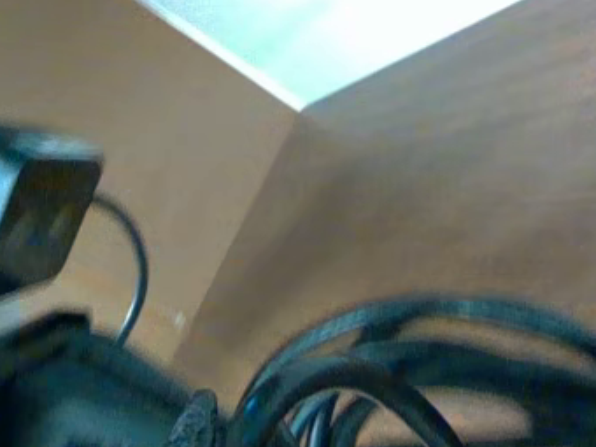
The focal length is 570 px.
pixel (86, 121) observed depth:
32.9 in
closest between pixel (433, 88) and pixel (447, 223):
Pixel (447, 223)
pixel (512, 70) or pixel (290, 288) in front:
Pixel (512, 70)
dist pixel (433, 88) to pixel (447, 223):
7.9 in
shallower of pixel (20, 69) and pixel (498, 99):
Pixel (498, 99)
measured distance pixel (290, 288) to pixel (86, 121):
16.7 in
